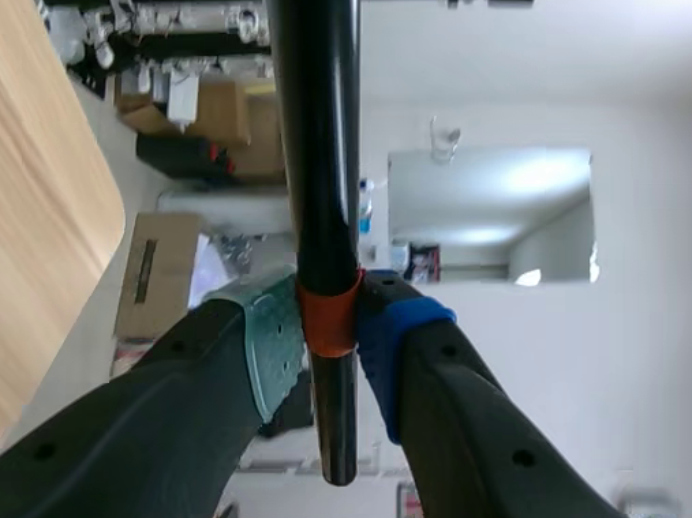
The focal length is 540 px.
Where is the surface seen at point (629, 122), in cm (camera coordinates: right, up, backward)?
(120.3, 58.3, -219.1)

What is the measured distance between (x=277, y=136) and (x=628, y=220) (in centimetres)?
147.8

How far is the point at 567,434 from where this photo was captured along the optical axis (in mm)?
2083

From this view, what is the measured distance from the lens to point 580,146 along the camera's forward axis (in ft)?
7.26

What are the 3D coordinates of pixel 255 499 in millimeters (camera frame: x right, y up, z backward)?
(-366, -984, -2175)

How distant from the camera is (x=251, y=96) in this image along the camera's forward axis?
2119mm

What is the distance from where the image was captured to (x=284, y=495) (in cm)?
216.2

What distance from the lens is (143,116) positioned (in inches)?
71.54

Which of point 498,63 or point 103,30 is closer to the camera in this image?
point 103,30

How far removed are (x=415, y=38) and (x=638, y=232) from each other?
1.21m

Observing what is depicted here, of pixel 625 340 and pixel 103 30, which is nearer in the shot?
pixel 103 30

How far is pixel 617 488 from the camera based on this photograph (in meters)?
2.02

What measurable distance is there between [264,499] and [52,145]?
204.9 centimetres

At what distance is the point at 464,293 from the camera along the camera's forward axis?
2220 millimetres

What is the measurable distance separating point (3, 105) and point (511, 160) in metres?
2.12

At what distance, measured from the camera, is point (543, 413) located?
6.914ft

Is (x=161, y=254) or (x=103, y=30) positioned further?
(x=161, y=254)

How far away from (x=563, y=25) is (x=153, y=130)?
141.1 centimetres

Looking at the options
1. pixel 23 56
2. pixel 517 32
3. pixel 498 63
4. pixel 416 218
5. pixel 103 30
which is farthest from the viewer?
pixel 416 218

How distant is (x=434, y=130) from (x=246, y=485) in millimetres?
1694

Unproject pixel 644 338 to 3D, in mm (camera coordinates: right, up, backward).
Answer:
(1216, -325, -2083)

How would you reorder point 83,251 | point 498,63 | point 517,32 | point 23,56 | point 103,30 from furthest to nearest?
1. point 498,63
2. point 517,32
3. point 103,30
4. point 83,251
5. point 23,56

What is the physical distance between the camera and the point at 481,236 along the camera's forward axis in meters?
2.55
